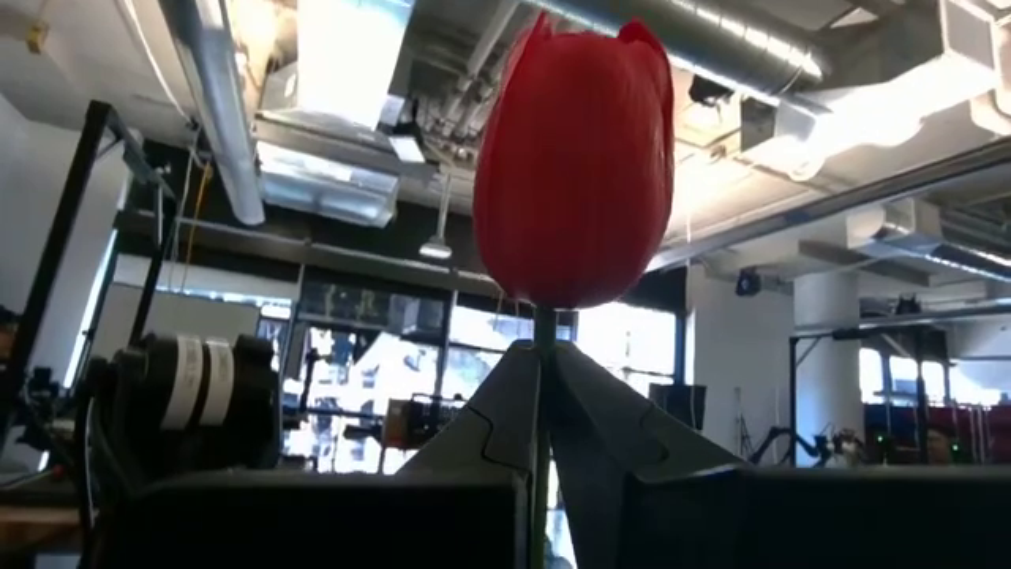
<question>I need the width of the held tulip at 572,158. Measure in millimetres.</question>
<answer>37 millimetres</answer>
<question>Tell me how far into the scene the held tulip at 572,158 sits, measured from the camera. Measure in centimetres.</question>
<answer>9.1 centimetres</answer>
